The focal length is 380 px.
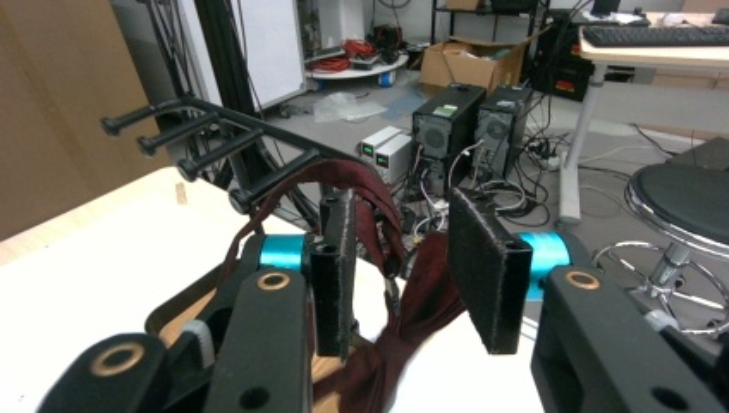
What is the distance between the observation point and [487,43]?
2.510m

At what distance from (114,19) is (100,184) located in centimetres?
72.5

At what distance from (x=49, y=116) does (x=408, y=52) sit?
2.380 m

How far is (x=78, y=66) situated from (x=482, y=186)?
173.0 centimetres

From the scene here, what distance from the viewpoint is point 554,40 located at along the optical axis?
228.2 centimetres

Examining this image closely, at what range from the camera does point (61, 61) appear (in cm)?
145.3

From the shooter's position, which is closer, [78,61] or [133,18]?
[78,61]

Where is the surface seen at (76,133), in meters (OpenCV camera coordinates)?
(-1.222, -0.308, 1.575)

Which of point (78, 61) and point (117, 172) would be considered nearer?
point (78, 61)

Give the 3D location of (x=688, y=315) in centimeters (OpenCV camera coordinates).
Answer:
(86.5, 29.3, 99.0)

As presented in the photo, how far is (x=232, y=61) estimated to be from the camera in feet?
3.757

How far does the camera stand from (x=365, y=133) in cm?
215.4

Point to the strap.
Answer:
(361, 184)

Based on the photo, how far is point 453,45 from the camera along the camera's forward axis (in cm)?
257.1

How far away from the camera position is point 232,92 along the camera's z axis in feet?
3.971

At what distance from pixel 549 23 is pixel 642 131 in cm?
87.4

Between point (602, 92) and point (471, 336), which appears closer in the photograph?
point (471, 336)

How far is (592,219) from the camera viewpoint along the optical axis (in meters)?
1.433
